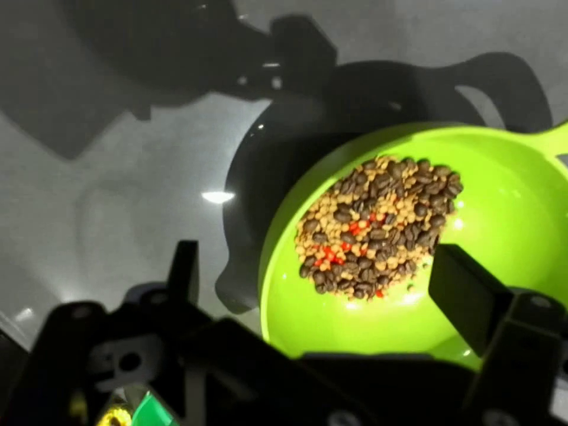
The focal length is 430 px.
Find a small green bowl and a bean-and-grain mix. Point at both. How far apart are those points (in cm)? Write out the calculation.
Small green bowl: pixel (522, 223), depth ~ 28.0 cm
Bean-and-grain mix: pixel (371, 225), depth ~ 29.4 cm
Gap across the image ~ 9.3 cm
Depth gap = 29.4 - 28.0 = 1.4 cm
Distance = sqrt(gap across the image**2 + depth gap**2) = sqrt(9.3**2 + 1.4**2) = 9.4 cm
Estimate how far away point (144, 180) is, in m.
0.293
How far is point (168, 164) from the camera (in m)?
0.290
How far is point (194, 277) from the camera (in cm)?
13.9
